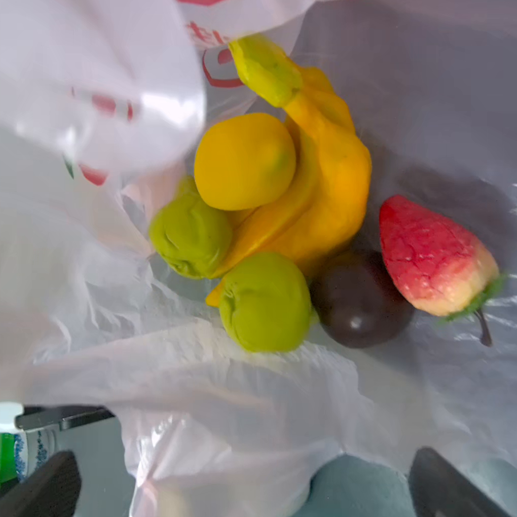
Going by the picture, should the dark plum be shifted left or right to make it more off-centre?
A: right B: left
A: right
Someone told to hand over the left one of the lemon and the strawberry located at 431,255, as seen in this photo, gives the lemon. Was that wrong?
A: no B: yes
A: no
Sweeping your eyes left to right across the picture, which one do you see second, the strawberry located at 431,255 or the lemon?
A: the strawberry B: the lemon
A: the strawberry
With a dark bar growing down from the image's top, would the lemon stay uncovered longer than the strawberry located at 431,255?
A: yes B: no
B: no
After mirroring the image top-to-bottom, which would appear higher, the lemon or the strawberry located at 431,255?
A: the strawberry B: the lemon
A: the strawberry
